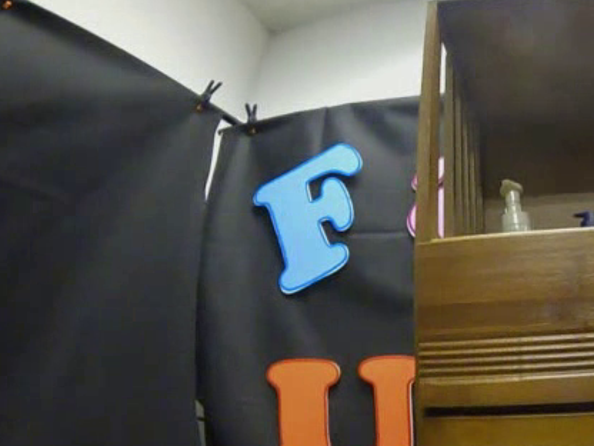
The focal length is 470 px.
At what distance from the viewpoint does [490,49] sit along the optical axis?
585 millimetres

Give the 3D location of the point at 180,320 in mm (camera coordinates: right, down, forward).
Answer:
(-233, 194, 852)

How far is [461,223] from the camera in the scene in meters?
0.507

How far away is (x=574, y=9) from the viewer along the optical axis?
47.9 cm

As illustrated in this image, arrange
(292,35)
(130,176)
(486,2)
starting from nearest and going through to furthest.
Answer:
(486,2) < (130,176) < (292,35)

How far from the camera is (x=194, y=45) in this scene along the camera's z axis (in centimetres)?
174.6

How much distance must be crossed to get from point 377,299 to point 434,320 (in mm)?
475

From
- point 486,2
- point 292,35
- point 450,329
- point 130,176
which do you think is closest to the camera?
point 450,329

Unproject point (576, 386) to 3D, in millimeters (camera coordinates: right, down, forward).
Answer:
(181, 121, 241)

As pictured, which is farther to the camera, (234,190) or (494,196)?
(234,190)

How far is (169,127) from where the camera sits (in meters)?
0.986

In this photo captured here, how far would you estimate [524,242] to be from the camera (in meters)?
0.307

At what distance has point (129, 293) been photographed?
803mm

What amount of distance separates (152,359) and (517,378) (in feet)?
2.249

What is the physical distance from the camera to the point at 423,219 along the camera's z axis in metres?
0.372

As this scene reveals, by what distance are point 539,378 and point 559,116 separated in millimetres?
581

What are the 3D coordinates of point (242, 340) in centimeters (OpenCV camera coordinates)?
(-11.4, 24.5, 85.6)

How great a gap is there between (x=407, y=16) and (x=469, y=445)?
1.990m

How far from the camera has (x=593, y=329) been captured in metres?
0.252

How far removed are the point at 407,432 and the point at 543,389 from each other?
469 mm

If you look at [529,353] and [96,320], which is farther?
[96,320]

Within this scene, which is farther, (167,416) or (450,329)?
(167,416)

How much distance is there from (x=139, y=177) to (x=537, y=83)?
73.8 centimetres
